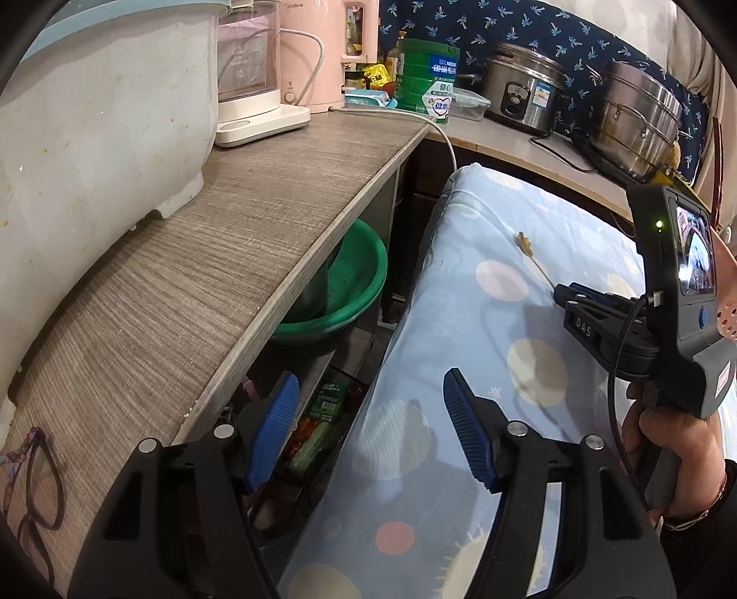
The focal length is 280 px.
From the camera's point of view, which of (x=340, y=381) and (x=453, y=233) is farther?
(x=340, y=381)

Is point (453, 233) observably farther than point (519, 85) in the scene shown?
No

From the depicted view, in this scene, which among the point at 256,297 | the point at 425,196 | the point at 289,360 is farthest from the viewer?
the point at 425,196

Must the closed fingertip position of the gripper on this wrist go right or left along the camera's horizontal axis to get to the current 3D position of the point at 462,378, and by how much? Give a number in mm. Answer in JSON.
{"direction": "right", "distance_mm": 38}

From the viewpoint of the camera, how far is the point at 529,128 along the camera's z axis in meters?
0.592

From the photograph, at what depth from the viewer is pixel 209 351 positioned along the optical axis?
115 millimetres

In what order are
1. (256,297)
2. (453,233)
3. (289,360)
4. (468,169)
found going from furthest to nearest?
(289,360)
(468,169)
(453,233)
(256,297)

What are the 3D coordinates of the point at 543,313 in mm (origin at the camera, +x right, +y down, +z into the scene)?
(140, 12, 197)

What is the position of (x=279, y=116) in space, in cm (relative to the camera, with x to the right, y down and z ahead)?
(-11.5, -23.4, 29.7)

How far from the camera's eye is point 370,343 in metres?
0.962

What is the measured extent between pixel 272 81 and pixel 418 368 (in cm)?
42.2

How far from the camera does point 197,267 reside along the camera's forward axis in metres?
0.149

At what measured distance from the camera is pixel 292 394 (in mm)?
107

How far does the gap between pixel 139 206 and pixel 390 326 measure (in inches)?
38.32

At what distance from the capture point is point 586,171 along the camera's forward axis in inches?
18.78

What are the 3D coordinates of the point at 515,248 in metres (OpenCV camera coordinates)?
(0.142, -0.049, 0.247)

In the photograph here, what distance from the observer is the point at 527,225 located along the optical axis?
28.1 cm

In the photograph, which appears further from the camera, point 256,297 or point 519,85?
point 519,85

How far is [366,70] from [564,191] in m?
0.631

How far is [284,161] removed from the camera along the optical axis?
25.3 cm

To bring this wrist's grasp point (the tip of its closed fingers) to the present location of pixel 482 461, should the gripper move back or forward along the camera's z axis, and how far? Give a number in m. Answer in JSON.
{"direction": "back", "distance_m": 0.060}

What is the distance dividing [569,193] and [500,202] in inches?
10.76

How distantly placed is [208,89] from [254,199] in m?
0.103

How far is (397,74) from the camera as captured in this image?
446mm

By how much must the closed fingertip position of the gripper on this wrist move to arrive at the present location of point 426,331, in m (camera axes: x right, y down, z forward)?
(0.039, -0.013, 0.057)

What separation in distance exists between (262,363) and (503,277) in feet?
1.307

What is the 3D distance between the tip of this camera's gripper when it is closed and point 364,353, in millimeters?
810
